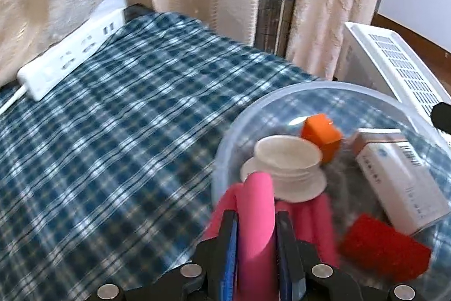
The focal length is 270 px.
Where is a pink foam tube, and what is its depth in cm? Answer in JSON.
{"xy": [256, 245], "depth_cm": 9.8}
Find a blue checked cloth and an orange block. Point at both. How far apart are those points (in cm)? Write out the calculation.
Blue checked cloth: at (77, 157), depth ≈ 22.0 cm
Orange block: at (320, 133), depth ≈ 22.0 cm
Difference across the image ≈ 22.4 cm
Depth difference = 22.0 - 22.0 = 0.0 cm
Straight-line distance = √(difference across the image² + depth difference²) = √(22.4² + 0.0²) = 22.4 cm
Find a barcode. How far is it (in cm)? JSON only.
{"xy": [409, 153], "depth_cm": 22.6}
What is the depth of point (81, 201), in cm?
19.4
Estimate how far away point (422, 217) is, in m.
0.174
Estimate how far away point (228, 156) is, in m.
0.197
